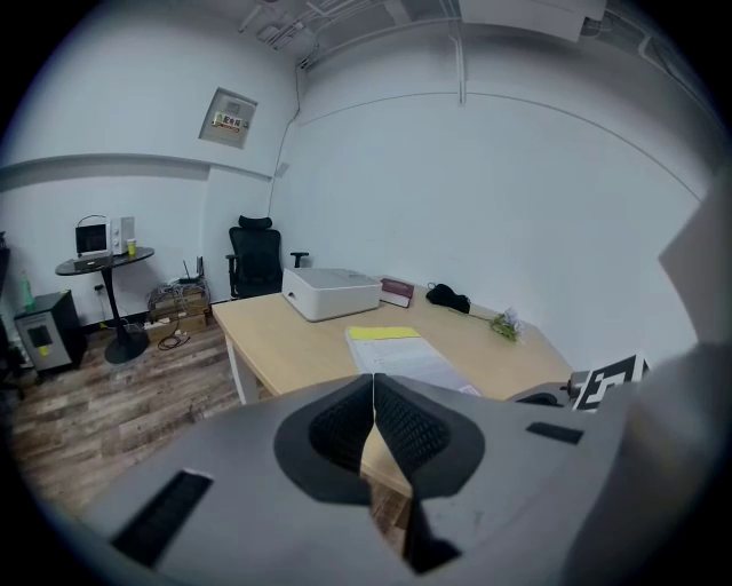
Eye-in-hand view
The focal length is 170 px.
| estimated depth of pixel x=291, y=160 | 4.9 feet. |
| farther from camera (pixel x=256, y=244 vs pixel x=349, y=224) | Pixel x=256, y=244. |
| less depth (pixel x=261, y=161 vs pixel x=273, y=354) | Pixel x=273, y=354. |
